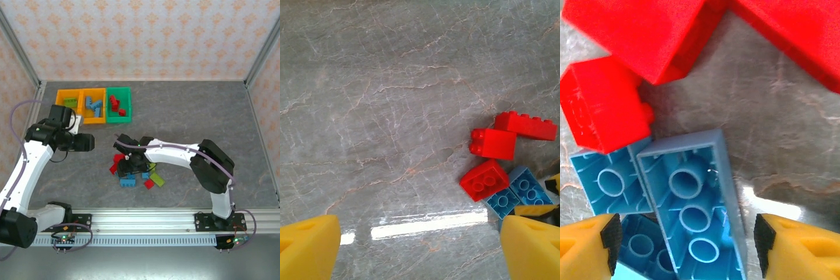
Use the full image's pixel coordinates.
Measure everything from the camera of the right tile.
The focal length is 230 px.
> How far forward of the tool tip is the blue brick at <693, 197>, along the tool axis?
about 0.6 cm
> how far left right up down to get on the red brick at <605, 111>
left by 2.8 cm; up by 4.7 cm
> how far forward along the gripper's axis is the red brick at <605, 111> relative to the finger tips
about 0.5 cm
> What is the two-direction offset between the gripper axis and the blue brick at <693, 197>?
right by 0.2 cm; up by 0.9 cm
